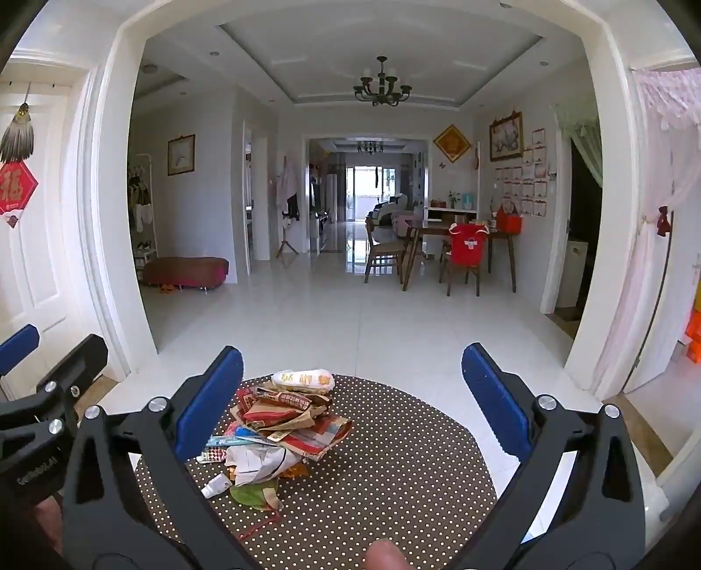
> Depth ordering question: the surface at (249, 97) in front of the surface at (543, 145) relative to the camera? Answer in JSON.
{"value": false}
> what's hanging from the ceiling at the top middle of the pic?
A dark chandelier
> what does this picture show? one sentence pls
Black and blue grippers are held over a polka-dot covered surface with a heap of used packaging on it, with a spacious white-tiled living area behind.
> Looking at this photo, is the surface at (447, 137) or the table at pixel (394, 461) farther from where the picture was taken? Answer in JSON.
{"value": "surface at (447, 137)"}
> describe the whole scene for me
A bright home interior with white walls and a shiny pale tiled floor, seen through a wide arched opening. In front, black gripper arms with blue pads reach over a dark polka-dot surface holding a pile of crumpled wrappers and packaging. Further back there are wooden chairs at a table, a low reddish-brown bench and pictures on the walls.
